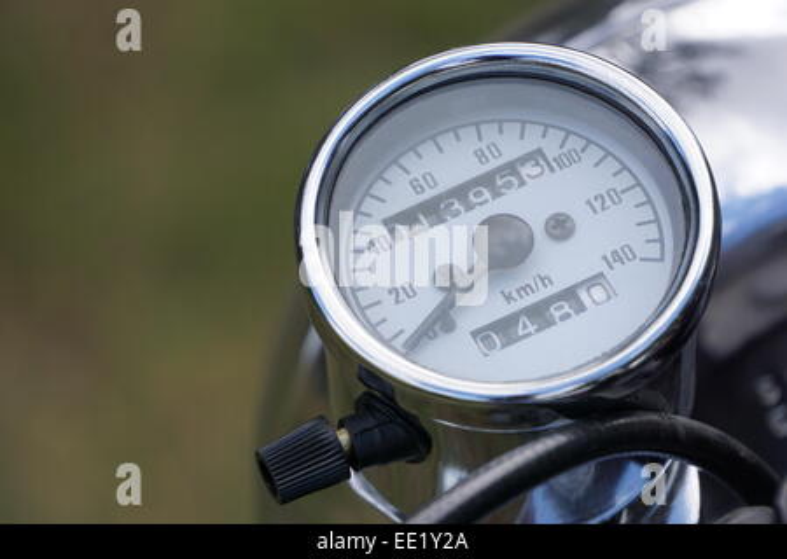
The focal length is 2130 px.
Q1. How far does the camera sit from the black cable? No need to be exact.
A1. approximately 328 millimeters

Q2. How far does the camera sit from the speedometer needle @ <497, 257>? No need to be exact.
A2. approximately 353 millimeters

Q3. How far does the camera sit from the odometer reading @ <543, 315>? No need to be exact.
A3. approximately 351 millimeters

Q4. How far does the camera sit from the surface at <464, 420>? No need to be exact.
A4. approximately 336 millimeters

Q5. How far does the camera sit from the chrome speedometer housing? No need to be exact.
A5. approximately 359 millimeters

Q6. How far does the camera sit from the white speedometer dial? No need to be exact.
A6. approximately 359 millimeters

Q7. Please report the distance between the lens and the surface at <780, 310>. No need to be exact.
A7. approximately 407 millimeters

